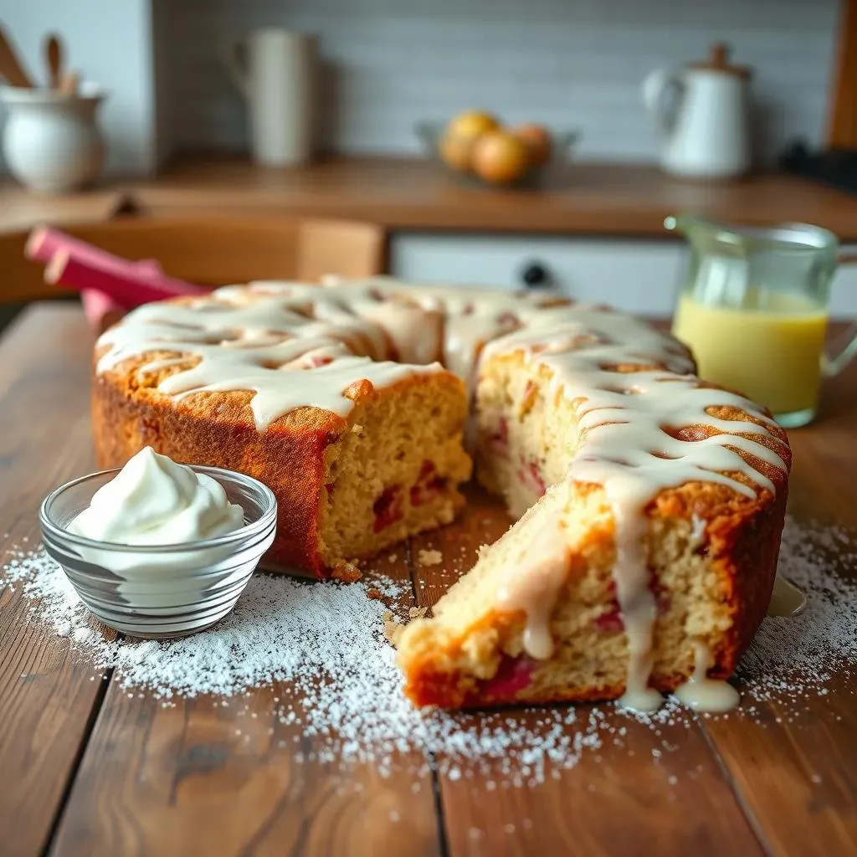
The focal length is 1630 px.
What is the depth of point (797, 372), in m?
0.809
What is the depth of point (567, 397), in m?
0.704
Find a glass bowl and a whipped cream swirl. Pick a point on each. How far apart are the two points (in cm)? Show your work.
Glass bowl: at (161, 569), depth ≈ 61.8 cm
Whipped cream swirl: at (156, 505), depth ≈ 63.4 cm
Offset across the image ≈ 2.4 cm
Depth offset = 63.4 - 61.8 = 1.6 cm
Total distance = sqrt(offset across the image^2 + depth offset^2) = sqrt(2.4^2 + 1.6^2) = 2.9 cm
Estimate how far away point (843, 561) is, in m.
0.707
